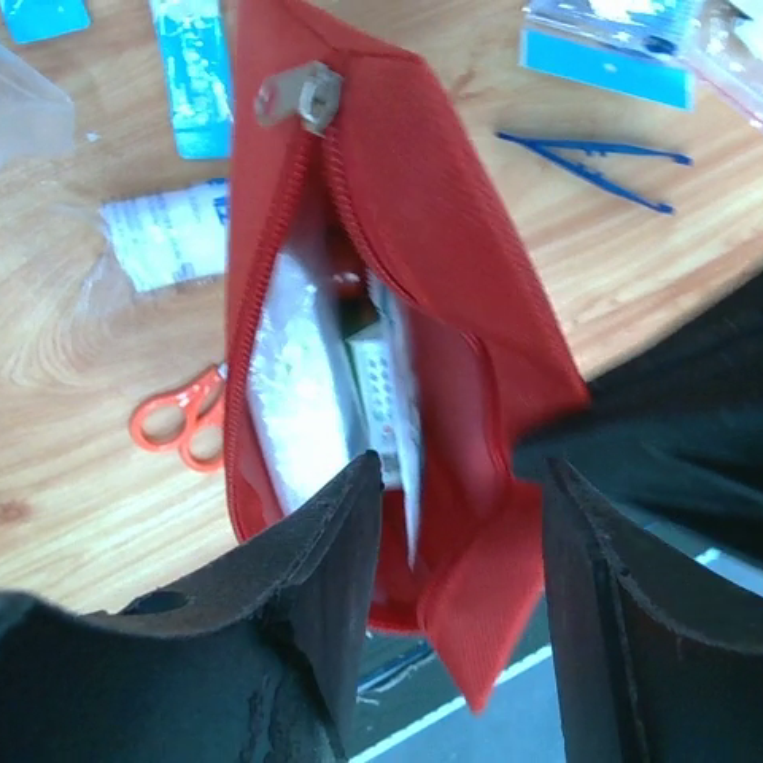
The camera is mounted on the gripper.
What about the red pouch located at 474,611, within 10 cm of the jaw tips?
yes
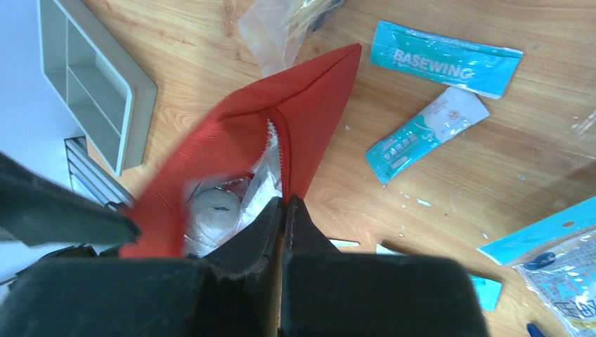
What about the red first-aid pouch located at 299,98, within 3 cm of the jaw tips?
no
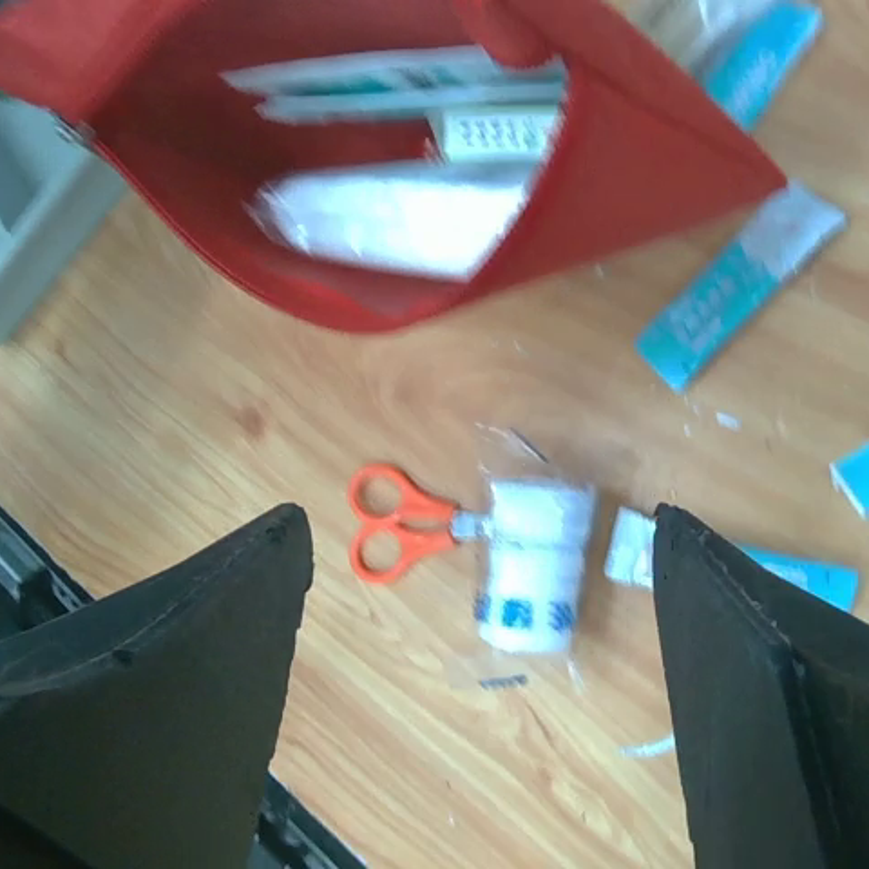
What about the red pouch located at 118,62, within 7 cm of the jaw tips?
no
